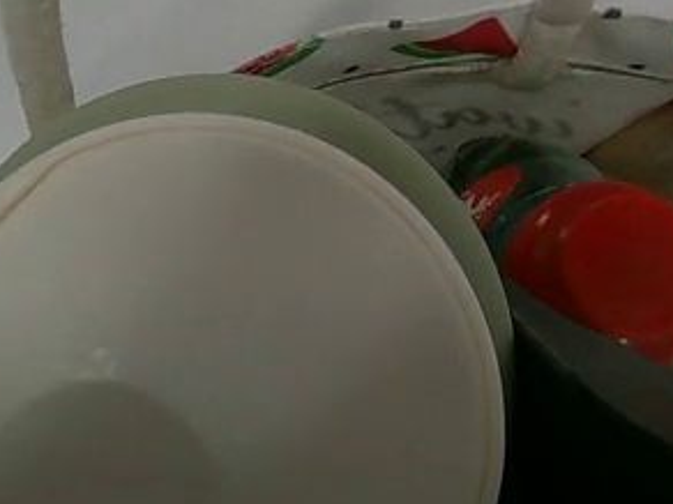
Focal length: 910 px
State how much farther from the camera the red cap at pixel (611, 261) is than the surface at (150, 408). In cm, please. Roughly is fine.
6 cm
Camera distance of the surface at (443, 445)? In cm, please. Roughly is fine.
8 cm
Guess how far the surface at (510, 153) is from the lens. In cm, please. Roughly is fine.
21 cm
